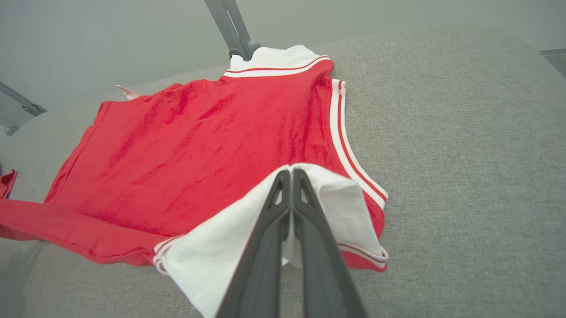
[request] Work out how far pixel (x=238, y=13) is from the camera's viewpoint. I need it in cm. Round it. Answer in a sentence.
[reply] The depth of pixel (x=238, y=13) is 57 centimetres.
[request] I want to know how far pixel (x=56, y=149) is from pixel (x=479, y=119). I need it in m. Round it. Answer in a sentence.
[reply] Between pixel (x=56, y=149) and pixel (x=479, y=119), the distance is 0.61 metres.
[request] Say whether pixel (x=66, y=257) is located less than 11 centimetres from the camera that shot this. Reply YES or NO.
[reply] NO.
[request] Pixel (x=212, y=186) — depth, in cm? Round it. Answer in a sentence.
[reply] Measured from the camera, pixel (x=212, y=186) is 23 centimetres away.
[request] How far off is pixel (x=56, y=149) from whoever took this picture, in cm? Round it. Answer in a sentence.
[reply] The estimated depth of pixel (x=56, y=149) from the camera is 36 centimetres.
